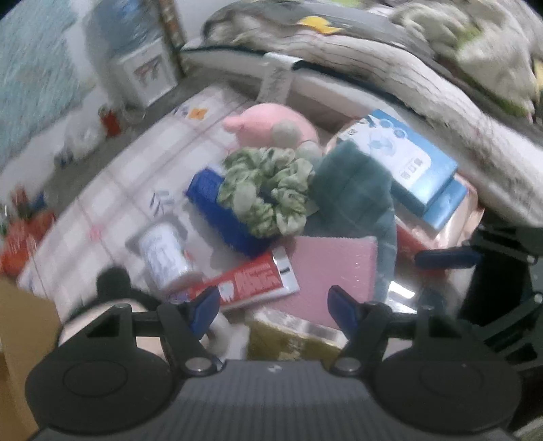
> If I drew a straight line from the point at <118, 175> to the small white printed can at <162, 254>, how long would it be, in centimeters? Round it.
22 centimeters
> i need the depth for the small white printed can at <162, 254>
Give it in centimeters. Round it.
23 centimeters
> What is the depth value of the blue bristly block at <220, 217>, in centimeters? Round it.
25 centimeters
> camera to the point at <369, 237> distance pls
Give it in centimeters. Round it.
21 centimeters
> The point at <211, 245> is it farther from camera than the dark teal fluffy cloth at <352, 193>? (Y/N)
Y
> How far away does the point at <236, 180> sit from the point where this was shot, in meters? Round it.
0.21 meters
